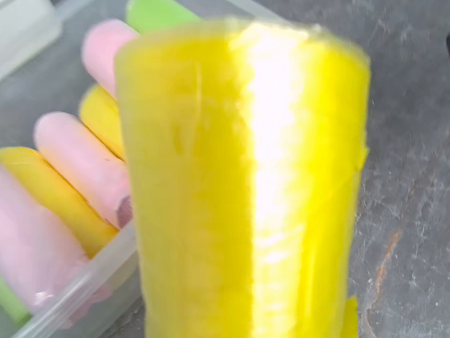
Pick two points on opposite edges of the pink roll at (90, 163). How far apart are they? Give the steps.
Real size ≈ 4.0 cm
Endpoints: (70, 183), (106, 148)
Size in pixels = sqrt((106 - 70)^2 + (183 - 148)^2) = 50 px
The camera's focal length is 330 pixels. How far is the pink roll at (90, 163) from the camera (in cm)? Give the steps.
Depth = focal length * real size / size in pixels = 330 * 4.0 / 50 = 26.4 cm
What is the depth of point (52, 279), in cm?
19.1
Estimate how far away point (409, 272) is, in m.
0.27
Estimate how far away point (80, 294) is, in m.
0.19
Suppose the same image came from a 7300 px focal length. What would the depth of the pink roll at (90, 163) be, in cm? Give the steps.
Depth = focal length * real size / size in pixels = 7300 * 4.0 / 50 = 584.0 cm
